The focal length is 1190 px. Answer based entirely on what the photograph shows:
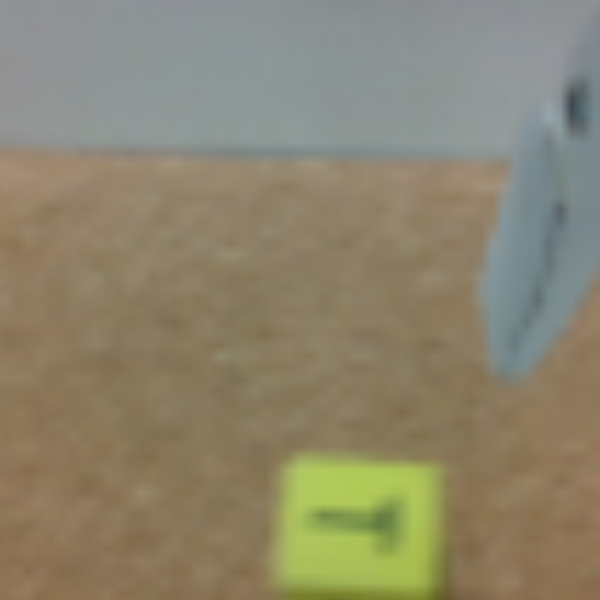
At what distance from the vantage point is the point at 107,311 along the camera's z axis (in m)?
0.40

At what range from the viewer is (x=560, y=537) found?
13.23 inches

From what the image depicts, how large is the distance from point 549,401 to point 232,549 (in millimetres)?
109

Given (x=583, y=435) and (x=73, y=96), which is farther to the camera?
(x=73, y=96)

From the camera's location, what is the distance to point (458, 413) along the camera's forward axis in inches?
14.46

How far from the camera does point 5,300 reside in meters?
0.40

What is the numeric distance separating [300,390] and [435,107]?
0.441ft

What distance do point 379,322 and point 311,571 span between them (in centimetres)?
14.5

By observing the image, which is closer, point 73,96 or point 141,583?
point 141,583

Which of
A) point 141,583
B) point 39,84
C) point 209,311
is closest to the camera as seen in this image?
point 141,583

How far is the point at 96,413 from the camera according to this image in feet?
1.21

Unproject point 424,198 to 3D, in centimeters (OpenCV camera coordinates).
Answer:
(4.5, -3.7, 43.1)

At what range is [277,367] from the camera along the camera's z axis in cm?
38.0

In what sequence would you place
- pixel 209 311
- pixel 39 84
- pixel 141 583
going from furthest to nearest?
pixel 39 84
pixel 209 311
pixel 141 583

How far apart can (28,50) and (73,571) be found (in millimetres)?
224

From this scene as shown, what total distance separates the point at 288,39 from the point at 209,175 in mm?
62

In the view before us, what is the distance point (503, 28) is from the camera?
446mm

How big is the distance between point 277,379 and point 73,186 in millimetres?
121

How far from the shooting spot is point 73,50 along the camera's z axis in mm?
465

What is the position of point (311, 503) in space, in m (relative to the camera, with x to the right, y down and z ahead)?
(0.003, 0.046, 0.268)

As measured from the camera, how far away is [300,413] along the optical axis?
36.8 centimetres

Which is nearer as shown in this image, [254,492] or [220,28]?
[254,492]

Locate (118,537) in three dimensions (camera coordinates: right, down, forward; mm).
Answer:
(-52, 69, 340)
